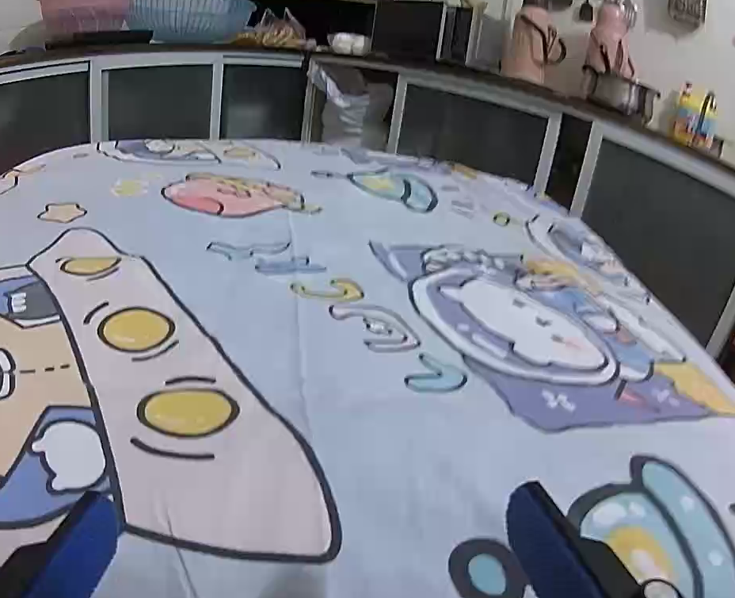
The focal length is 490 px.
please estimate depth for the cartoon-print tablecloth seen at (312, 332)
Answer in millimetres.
292 mm
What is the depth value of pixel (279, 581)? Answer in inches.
5.8 in
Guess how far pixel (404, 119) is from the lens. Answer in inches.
67.2 in
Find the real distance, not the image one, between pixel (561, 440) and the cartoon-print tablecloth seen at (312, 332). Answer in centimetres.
15.8 cm
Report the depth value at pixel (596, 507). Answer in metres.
0.197 m
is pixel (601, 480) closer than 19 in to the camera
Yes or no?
yes
